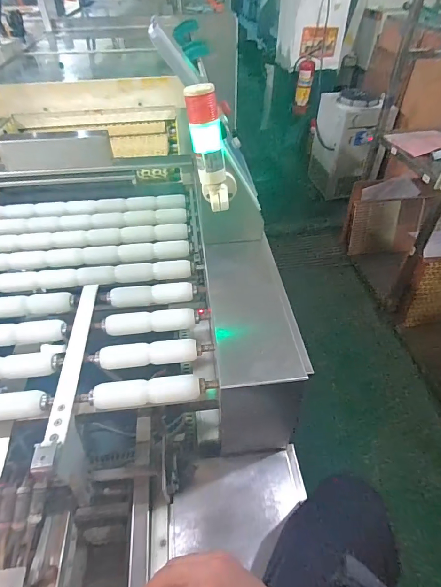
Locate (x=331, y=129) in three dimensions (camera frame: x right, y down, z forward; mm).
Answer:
(734, -1081, 2285)

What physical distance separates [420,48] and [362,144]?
0.547 metres

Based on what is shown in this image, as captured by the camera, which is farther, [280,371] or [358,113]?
[358,113]

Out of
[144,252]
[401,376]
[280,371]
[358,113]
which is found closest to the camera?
[280,371]

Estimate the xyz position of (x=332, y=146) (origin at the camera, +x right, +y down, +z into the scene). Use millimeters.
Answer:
(747, -979, 2308)

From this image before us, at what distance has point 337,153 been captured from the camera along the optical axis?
2.275m

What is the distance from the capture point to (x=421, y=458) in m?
1.344

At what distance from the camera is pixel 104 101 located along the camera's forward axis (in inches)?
54.27

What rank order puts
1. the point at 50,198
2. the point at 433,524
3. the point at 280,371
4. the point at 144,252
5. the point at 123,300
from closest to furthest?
1. the point at 280,371
2. the point at 123,300
3. the point at 144,252
4. the point at 50,198
5. the point at 433,524

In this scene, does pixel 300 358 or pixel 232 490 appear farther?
pixel 232 490

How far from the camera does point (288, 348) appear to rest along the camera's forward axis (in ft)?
1.886

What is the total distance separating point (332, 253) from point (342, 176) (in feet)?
1.789

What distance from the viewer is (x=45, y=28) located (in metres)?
2.197

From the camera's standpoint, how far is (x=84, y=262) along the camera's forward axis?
870mm

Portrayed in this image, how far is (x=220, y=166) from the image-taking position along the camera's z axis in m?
0.606

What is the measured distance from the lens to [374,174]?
2267 mm

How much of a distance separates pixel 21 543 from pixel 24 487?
8.3cm

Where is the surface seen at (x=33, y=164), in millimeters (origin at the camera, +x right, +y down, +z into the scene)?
(-559, -387, 1035)

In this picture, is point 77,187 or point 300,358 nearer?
point 300,358

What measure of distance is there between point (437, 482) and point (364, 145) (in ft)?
6.095

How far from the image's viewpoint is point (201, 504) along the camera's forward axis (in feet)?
2.126

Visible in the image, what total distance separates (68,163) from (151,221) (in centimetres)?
40.5

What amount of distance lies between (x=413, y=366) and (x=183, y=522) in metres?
1.343
